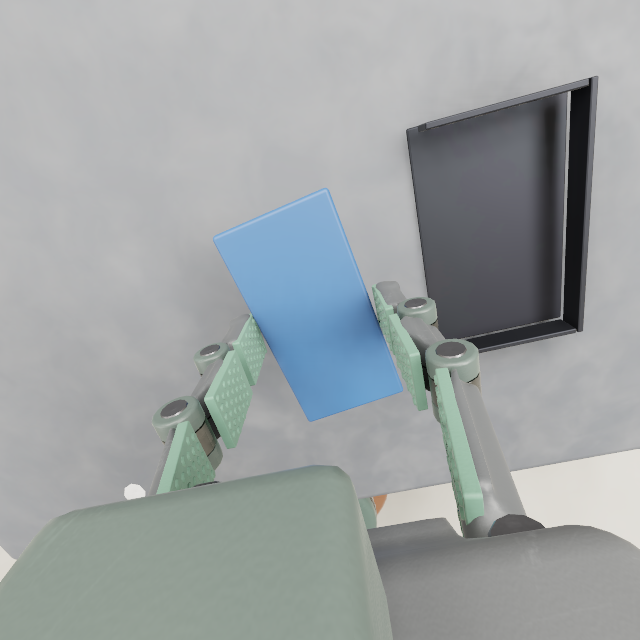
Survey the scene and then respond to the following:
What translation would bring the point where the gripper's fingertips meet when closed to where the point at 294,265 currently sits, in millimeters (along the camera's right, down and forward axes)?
(-11, -35, 1)

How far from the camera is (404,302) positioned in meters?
0.151

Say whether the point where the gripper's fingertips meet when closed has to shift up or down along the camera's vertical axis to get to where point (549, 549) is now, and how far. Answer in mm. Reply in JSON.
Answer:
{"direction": "down", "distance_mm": 18}

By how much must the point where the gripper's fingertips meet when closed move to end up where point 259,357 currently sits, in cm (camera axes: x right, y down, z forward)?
(-3.0, 1.1, 0.8)

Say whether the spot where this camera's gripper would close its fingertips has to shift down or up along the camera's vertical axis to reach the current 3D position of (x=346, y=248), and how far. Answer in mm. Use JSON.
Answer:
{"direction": "up", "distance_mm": 42}

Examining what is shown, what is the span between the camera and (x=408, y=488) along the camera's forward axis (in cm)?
35.8

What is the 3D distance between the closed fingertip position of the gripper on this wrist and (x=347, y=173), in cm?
12.6

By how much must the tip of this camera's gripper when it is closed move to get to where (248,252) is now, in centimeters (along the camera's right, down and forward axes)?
(-3.3, -4.0, -0.2)

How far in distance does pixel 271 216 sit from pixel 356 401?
0.371ft

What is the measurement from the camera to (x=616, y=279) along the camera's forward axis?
0.269 metres

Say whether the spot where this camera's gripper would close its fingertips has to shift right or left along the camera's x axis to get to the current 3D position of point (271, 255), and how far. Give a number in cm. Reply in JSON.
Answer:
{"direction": "left", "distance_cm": 2.2}

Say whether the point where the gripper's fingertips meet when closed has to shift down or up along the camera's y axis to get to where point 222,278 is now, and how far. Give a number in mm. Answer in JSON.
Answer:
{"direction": "up", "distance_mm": 39}

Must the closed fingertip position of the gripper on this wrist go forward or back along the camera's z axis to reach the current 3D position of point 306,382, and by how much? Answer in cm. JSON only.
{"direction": "forward", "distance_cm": 2.8}

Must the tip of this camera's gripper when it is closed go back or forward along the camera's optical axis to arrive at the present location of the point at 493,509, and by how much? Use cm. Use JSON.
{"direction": "back", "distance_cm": 10.3}

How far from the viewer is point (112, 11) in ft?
0.663

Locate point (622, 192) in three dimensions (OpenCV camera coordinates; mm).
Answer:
(209, -88, 244)

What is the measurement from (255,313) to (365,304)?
0.187 ft

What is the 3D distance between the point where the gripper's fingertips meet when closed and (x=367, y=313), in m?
0.030

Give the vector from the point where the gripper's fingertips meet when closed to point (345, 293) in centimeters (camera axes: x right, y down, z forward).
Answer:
(1.4, -2.1, 0.7)

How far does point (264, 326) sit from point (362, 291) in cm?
5.4
